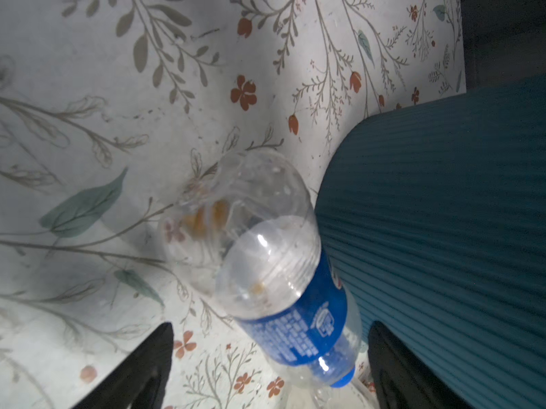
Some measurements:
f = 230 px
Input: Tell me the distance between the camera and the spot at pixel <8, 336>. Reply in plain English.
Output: The spot at pixel <8, 336> sits about 8 cm away.
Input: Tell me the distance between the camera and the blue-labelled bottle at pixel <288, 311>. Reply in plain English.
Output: The blue-labelled bottle at pixel <288, 311> sits about 9 cm away.
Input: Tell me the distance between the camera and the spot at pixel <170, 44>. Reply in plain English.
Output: The spot at pixel <170, 44> sits about 10 cm away.
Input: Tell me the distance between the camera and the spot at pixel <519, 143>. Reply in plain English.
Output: The spot at pixel <519, 143> sits about 10 cm away.
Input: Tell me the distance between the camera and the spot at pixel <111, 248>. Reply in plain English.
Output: The spot at pixel <111, 248> sits about 10 cm away.
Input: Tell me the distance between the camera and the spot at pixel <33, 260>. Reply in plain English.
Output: The spot at pixel <33, 260> sits about 9 cm away.
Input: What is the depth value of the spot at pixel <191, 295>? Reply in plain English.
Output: The spot at pixel <191, 295> sits about 13 cm away.
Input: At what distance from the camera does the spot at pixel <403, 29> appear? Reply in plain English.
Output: Maybe 22 cm.
